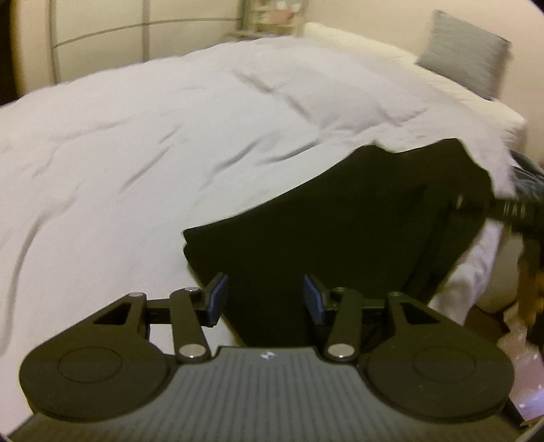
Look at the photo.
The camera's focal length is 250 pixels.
**Question:** Where in the image can you see the bed? It may not be in the frame, in which case answer "missing".
**Answer:** (x=170, y=143)

**Question:** Which one is deeper in the image, pixel (x=235, y=415) or pixel (x=213, y=101)?
**Answer:** pixel (x=213, y=101)

